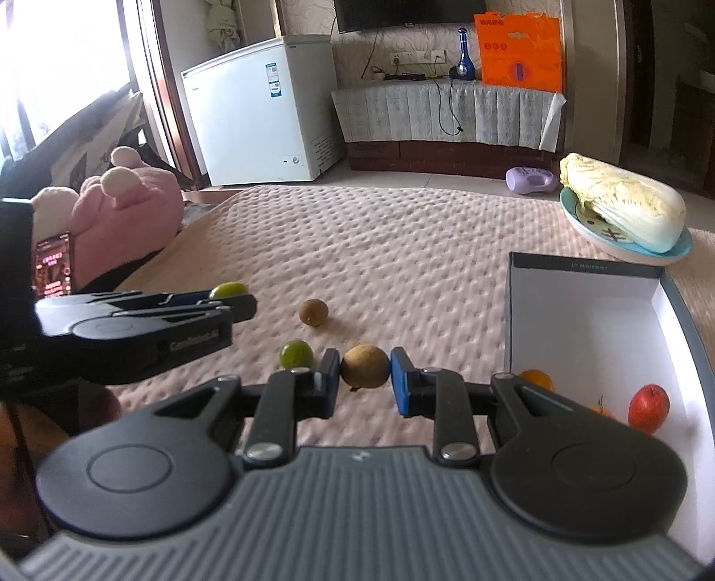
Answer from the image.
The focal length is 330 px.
From the image, the width of the small brown fruit at 314,312 is estimated at 0.026m.
The distance from the camera to the pale napa cabbage is 0.295m.
The scene depth at the pink plush toy is 0.388m.
From the look of it, the round yellow-brown fruit at 365,365 is 0.128m from the camera.
Of the small green fruit at 296,354 and the small brown fruit at 314,312, the one nearer the lens is the small green fruit.
